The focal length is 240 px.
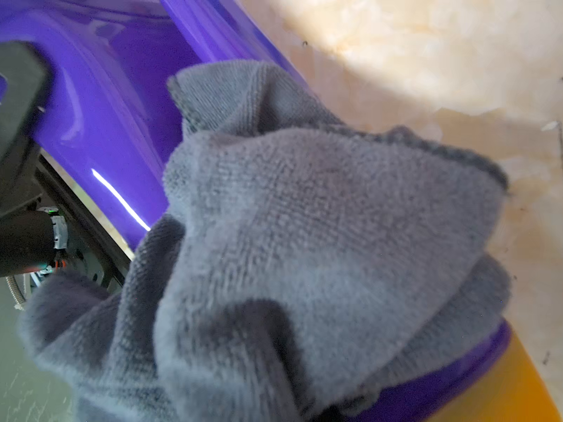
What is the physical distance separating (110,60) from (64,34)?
1.9 cm

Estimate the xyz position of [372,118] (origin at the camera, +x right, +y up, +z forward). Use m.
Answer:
(0.057, 0.055, 0.147)

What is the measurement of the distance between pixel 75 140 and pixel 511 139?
0.687ft

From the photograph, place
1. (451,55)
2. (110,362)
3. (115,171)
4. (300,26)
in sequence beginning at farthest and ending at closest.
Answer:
(300,26) > (451,55) > (115,171) > (110,362)

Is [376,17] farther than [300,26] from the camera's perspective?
No

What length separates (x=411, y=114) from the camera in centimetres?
13.8

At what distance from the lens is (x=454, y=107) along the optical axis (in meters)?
0.129

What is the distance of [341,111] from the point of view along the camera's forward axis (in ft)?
0.507

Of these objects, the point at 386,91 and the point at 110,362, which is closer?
the point at 110,362

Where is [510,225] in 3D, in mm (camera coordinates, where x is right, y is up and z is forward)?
(117, -7, 119)

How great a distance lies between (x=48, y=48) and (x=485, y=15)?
0.698ft

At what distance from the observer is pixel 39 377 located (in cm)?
31.0

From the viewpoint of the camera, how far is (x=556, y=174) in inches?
4.41

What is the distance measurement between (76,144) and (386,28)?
17.9 cm

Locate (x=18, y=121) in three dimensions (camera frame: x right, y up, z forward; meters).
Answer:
(-0.107, 0.034, 0.097)

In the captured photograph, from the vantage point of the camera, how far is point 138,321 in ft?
0.222

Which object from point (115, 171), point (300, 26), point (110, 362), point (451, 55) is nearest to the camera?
point (110, 362)

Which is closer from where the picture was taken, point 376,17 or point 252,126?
point 252,126

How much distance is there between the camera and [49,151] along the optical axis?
10.7 cm

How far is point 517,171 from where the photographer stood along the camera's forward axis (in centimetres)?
11.8

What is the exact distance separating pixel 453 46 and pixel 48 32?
0.199 metres

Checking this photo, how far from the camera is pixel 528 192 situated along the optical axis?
116 mm
